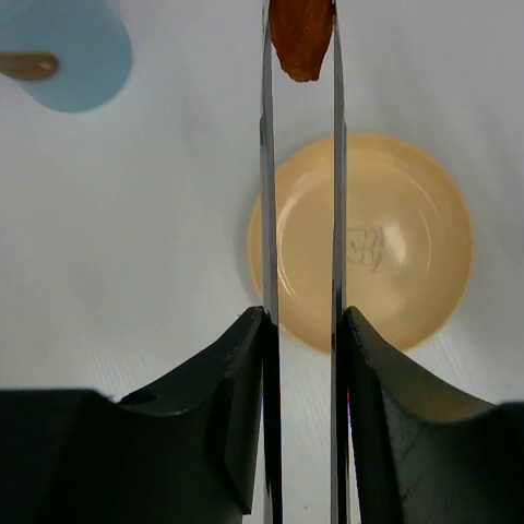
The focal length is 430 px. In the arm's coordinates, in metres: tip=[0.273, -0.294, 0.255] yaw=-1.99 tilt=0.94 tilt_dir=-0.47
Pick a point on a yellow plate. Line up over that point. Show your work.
Yellow plate: pixel (409, 255)
Going straight down, the gripper lands at: (286, 302)
Offset right in the image ≈ 0.113 m
Offset up in the image ≈ 0.043 m
Image right, in the arm's axes = (cos(yaw), sin(yaw)) = (cos(-1.99), sin(-1.99)) = (-0.407, -0.913)
Image up, in the arm's axes = (-sin(yaw), cos(yaw)) = (0.913, -0.407)
Move = offset right × image right + offset up × image up = 0.113 × (-0.407, -0.913) + 0.043 × (0.913, -0.407) = (-0.007, -0.121) m
Target = tip + move = (0.273, -0.294) + (-0.007, -0.121) = (0.266, -0.415) m
Distance to move = √((-0.007)² + (-0.121)²) = 0.121 m
Lined up before the move (within 0.02 m)? 0.121 ≥ 0.02, so no
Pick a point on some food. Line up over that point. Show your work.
Food: pixel (300, 22)
Going straight down, the gripper lands at: (286, 302)
Offset right in the image ≈ -0.001 m
Offset up in the image ≈ 0.113 m
Image right, in the arm's axes = (cos(yaw), sin(yaw)) = (cos(-1.99), sin(-1.99)) = (-0.407, -0.913)
Image up, in the arm's axes = (-sin(yaw), cos(yaw)) = (0.913, -0.407)
Move = offset right × image right + offset up × image up = -0.001 × (-0.407, -0.913) + 0.113 × (0.913, -0.407) = (0.104, -0.045) m
Target = tip + move = (0.273, -0.294) + (0.104, -0.045) = (0.377, -0.339) m
Distance to move = √(0.104² + (-0.045)²) = 0.113 m
Lined up before the move (within 0.02 m)? 0.113 ≥ 0.02, so no
